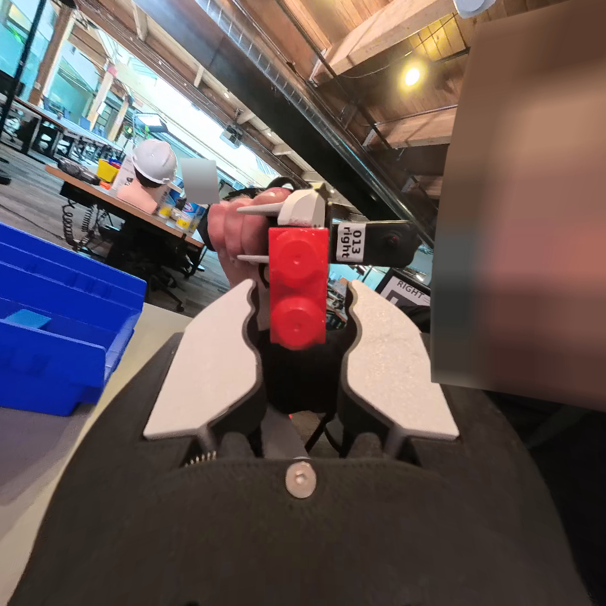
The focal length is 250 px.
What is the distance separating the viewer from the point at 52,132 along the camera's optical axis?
4446mm

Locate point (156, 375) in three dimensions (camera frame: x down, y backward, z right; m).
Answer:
(0.021, -0.075, -0.043)

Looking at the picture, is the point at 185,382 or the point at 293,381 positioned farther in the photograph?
the point at 293,381

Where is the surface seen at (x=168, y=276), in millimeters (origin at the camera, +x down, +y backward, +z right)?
(-266, -2599, -1379)

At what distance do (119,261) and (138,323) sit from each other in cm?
128.1

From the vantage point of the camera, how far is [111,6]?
14.859 ft

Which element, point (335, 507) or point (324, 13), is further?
point (324, 13)

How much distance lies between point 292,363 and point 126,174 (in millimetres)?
1704

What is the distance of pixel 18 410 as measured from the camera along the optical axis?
0.254 m

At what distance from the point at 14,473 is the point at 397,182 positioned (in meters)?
5.337

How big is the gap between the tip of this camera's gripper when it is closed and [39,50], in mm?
7331

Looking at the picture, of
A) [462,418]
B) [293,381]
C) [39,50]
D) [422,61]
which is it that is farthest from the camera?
[39,50]

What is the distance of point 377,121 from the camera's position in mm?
3960

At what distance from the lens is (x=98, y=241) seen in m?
2.668

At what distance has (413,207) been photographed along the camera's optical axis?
476.3 cm

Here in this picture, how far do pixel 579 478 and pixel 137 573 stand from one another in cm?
36.3

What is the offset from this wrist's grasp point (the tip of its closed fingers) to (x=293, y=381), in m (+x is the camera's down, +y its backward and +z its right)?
(0.159, -0.339, -0.018)

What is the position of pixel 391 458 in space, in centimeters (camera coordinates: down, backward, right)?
(4.0, -6.6, 2.3)

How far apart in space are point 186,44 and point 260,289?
440.1 cm

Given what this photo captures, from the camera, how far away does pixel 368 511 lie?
45mm

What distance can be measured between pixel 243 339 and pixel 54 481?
279mm

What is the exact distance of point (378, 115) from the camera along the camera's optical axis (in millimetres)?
3802

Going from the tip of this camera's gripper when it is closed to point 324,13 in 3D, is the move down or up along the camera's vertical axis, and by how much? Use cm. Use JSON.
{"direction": "up", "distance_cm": 324.6}

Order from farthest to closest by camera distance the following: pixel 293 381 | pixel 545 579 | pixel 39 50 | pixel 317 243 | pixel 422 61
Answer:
pixel 39 50, pixel 422 61, pixel 293 381, pixel 317 243, pixel 545 579

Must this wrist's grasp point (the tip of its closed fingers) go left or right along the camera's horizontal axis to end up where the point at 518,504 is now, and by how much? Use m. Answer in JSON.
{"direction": "right", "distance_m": 0.042}

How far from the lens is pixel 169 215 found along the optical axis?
1621mm

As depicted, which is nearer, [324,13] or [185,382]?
[185,382]
